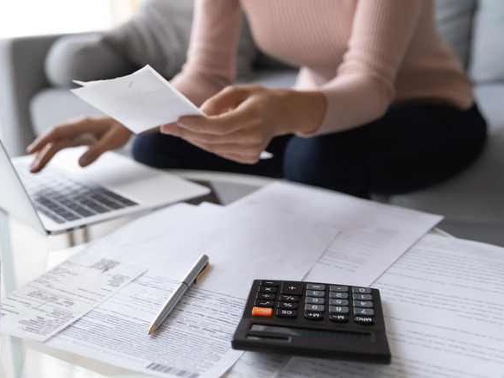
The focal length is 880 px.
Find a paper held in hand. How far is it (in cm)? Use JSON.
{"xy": [141, 101], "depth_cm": 90.8}
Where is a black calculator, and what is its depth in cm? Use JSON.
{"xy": [314, 321], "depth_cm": 76.2}
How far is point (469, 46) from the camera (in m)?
2.026
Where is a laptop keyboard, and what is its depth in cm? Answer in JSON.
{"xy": [69, 196], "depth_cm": 108.1}
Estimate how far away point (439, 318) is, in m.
0.791
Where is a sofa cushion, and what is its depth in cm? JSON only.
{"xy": [84, 60], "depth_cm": 206.2}
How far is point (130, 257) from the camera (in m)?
0.917
